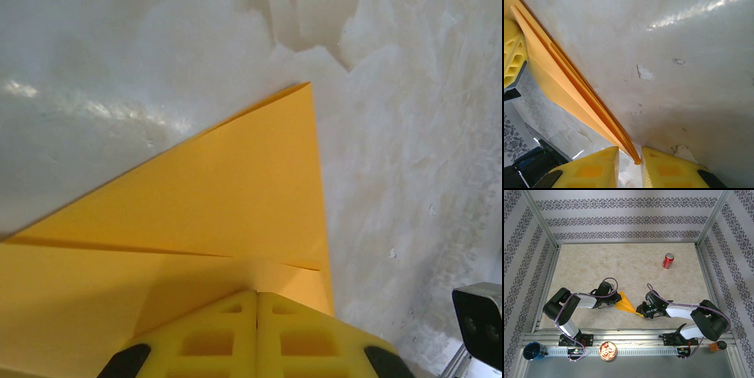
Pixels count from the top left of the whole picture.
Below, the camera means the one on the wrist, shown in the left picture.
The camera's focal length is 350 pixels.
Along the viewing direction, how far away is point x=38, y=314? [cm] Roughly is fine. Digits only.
6

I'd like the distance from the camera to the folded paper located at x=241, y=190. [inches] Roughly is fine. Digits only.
3

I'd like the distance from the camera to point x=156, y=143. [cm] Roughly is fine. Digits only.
6

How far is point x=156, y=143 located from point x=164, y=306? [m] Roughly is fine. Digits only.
0.04

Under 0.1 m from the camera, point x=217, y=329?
yes

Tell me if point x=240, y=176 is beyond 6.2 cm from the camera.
yes

